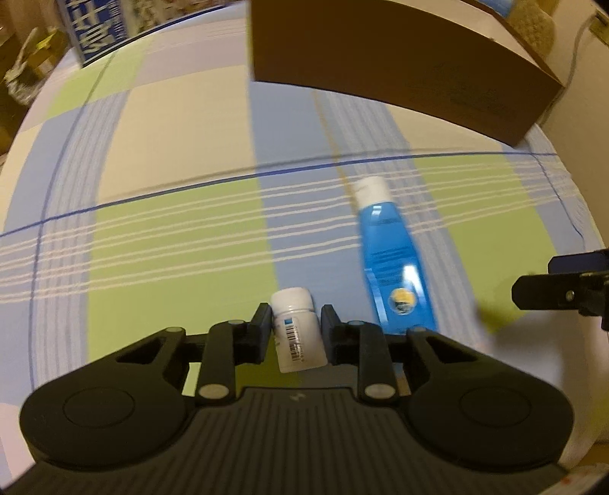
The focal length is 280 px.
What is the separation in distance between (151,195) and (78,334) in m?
0.127

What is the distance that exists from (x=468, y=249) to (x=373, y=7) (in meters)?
0.225

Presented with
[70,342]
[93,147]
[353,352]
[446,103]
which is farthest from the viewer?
[446,103]

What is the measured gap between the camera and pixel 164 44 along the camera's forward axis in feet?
1.041

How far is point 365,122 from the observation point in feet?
0.852

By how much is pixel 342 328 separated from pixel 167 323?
123 mm

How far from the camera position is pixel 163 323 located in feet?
0.558

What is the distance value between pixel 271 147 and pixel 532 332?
0.289 metres

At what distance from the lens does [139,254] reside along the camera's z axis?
0.621 ft

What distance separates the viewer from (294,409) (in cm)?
5.5

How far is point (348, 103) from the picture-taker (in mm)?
270

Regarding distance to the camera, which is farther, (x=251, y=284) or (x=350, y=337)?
(x=251, y=284)

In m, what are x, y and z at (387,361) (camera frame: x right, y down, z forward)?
(0.026, 0.035, 0.074)

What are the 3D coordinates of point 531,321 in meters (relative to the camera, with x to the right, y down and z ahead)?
(0.208, 0.071, 0.182)

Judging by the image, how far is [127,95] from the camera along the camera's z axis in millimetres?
264

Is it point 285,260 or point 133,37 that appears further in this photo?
point 133,37

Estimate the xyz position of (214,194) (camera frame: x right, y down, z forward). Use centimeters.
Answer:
(-6.5, -3.7, 21.4)

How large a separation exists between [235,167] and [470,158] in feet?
0.790

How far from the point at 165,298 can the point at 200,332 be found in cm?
3.5

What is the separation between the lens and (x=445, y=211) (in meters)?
0.224

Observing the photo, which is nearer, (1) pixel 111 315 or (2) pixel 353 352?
(2) pixel 353 352

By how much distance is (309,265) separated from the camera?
19.6 centimetres

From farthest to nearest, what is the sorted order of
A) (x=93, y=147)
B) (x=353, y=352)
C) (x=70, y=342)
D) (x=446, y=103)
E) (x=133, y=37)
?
(x=133, y=37) → (x=446, y=103) → (x=93, y=147) → (x=70, y=342) → (x=353, y=352)
